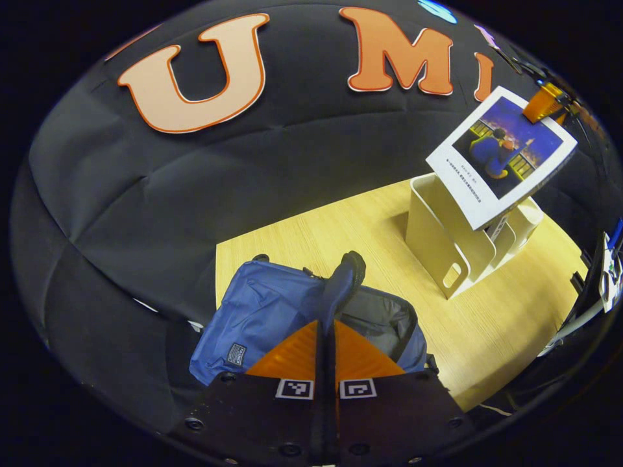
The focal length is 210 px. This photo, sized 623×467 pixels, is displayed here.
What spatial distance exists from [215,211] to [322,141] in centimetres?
37.5

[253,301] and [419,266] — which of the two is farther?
[419,266]

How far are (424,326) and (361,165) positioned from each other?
0.534m

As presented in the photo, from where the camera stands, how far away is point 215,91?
0.967 feet

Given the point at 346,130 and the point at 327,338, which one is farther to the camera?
the point at 346,130

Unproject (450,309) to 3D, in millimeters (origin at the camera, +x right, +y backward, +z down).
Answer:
(312, -361, 192)

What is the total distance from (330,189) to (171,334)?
0.759 metres

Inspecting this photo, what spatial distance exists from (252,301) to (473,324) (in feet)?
1.593

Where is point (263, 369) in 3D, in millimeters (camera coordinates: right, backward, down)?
(-23, -77, 73)

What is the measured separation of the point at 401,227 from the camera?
0.570 m

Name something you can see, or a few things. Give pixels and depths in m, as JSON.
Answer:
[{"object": "tabletop", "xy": [358, 227], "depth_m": 0.609}, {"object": "schoolbag", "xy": [267, 311], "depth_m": 0.360}, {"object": "cream bookshelf", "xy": [442, 233], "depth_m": 0.348}]

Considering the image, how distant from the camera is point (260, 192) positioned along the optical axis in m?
0.573

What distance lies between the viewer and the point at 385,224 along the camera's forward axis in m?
0.593

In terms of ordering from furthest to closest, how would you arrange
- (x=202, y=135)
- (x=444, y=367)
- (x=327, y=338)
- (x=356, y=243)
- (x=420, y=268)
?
(x=356, y=243) > (x=420, y=268) > (x=202, y=135) > (x=444, y=367) > (x=327, y=338)

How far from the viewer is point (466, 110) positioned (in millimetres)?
469

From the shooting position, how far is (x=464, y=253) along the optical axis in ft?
1.298

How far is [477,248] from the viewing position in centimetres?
34.9

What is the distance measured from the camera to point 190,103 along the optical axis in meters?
0.294
